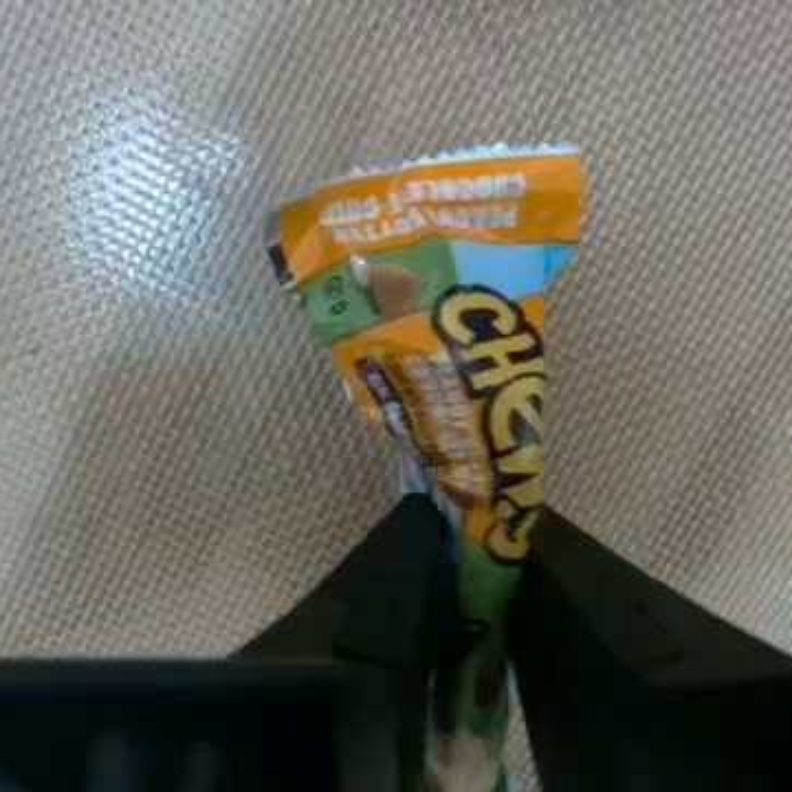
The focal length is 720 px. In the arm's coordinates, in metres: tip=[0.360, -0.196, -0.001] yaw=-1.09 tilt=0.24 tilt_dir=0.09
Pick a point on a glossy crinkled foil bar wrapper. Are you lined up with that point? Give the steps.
Glossy crinkled foil bar wrapper: pixel (425, 245)
Spot straight below the gripper: (474, 526)
Gap right in the picture ≈ -0.009 m
Gap up in the picture ≈ 0.041 m
Picture right, in the arm's axes = (cos(yaw), sin(yaw)) = (cos(-1.09), sin(-1.09)) = (0.462, -0.887)
Picture up, in the arm's axes = (-sin(yaw), cos(yaw)) = (0.887, 0.462)
Move = gap right × picture right + gap up × picture up = -0.009 × (0.462, -0.887) + 0.041 × (0.887, 0.462) = (0.032, 0.027) m
New position = tip + move = (0.360, -0.196) + (0.032, 0.027) = (0.392, -0.169) m
Length of the move = √(0.032² + 0.027²) = 0.042 m
Lined up (within 0.02 m)? 0.042 ≥ 0.02, so no
